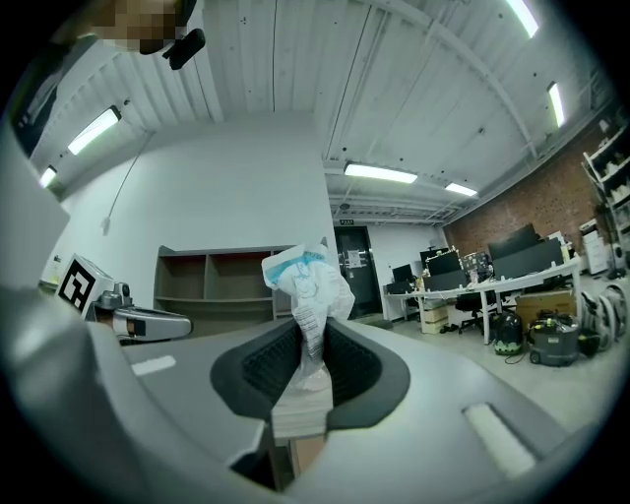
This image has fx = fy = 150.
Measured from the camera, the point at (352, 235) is 383.3 cm away.
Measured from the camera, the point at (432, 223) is 396.5 cm away.
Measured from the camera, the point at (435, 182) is 233.3 cm away.
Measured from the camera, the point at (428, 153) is 178.8 cm away.
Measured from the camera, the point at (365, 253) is 371.5 cm away.
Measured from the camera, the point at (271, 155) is 101.5 cm away.
